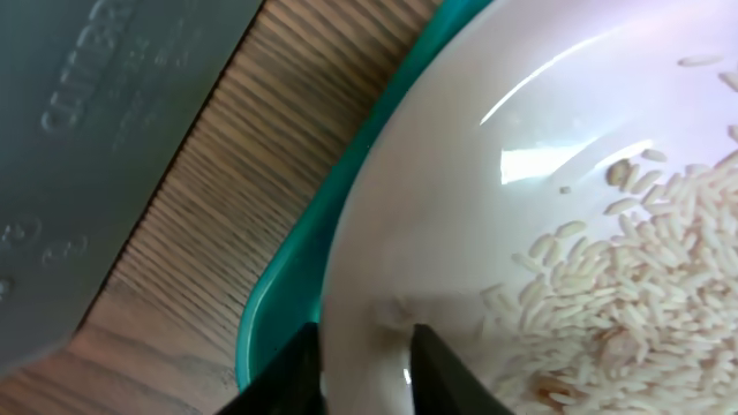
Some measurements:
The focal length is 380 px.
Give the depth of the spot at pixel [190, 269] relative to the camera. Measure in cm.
11.5
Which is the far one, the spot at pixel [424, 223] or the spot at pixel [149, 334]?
spot at pixel [149, 334]
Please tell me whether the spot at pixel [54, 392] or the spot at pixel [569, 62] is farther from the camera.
spot at pixel [54, 392]
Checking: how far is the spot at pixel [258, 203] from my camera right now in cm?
10.9
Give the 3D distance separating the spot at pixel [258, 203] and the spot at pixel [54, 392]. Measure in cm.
10.5
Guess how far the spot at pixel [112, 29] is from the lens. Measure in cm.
6.8
